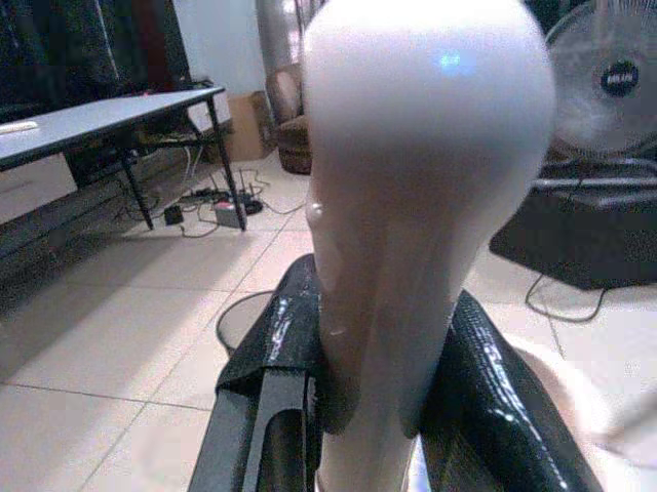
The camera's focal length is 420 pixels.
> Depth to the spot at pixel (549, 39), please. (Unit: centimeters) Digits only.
110.3
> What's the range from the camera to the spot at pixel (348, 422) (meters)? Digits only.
0.071
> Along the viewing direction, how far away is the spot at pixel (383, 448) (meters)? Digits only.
0.077
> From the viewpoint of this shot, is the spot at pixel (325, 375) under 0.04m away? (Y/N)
N.
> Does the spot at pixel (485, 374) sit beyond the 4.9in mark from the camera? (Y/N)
N.
